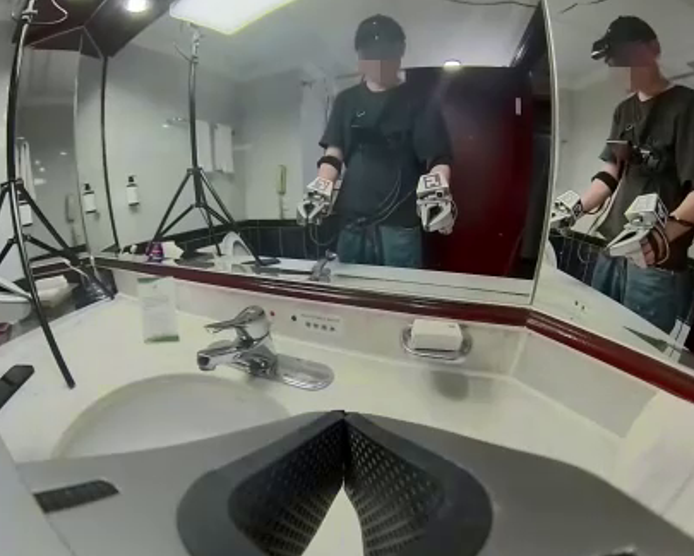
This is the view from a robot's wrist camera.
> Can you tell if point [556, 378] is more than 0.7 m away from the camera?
no
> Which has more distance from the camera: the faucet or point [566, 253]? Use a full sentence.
Out of point [566, 253] and the faucet, the one further from the camera is point [566, 253].
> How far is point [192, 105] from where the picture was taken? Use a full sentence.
The distance between the lens and point [192, 105] is 0.79 m.
